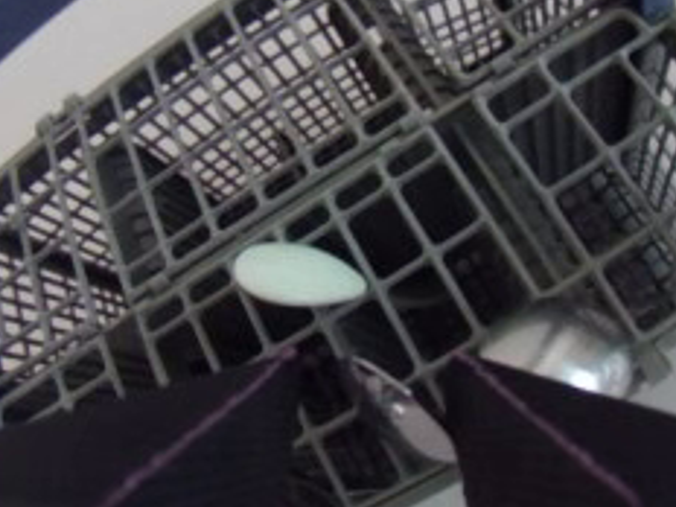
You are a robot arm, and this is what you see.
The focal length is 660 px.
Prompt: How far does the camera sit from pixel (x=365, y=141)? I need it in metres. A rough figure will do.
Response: about 0.16 metres

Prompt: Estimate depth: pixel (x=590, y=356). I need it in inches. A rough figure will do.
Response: about 5 inches

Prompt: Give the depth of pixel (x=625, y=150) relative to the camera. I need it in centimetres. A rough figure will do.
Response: about 13 centimetres

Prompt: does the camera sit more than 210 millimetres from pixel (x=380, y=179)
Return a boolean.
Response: false

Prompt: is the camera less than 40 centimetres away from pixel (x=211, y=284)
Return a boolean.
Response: true

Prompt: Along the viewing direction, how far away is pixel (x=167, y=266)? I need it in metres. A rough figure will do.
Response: about 0.16 metres

